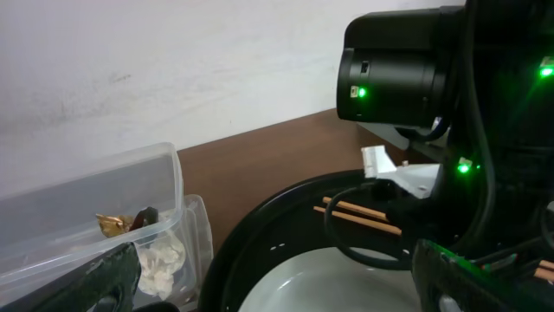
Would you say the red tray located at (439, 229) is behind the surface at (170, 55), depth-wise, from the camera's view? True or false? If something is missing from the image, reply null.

null

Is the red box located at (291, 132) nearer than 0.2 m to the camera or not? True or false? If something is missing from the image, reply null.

null

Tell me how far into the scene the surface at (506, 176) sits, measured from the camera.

0.153 m

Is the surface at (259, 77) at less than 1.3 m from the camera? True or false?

true

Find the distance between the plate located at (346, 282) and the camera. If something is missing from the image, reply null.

0.276 m

